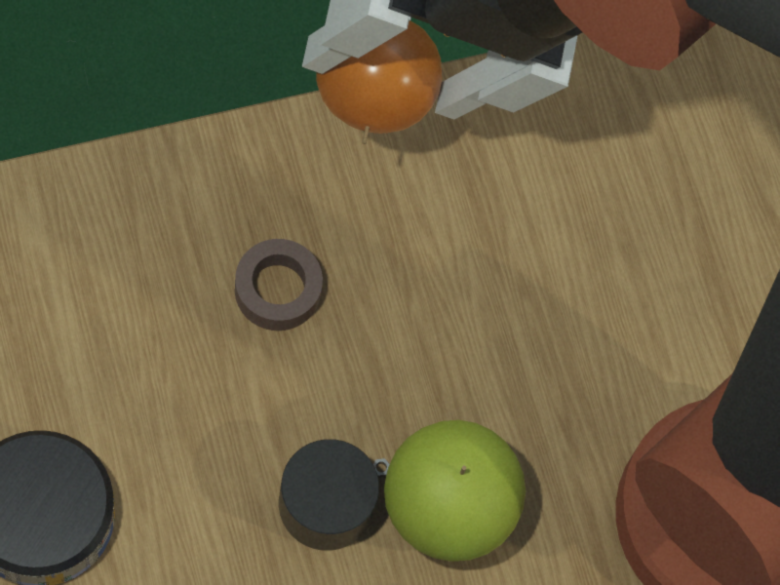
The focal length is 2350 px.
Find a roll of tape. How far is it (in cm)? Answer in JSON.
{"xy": [283, 257], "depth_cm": 141.1}
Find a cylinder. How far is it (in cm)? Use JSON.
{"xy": [328, 494], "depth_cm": 133.6}
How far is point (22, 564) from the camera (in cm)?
131.2
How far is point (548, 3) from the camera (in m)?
1.130
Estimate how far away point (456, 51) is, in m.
2.154
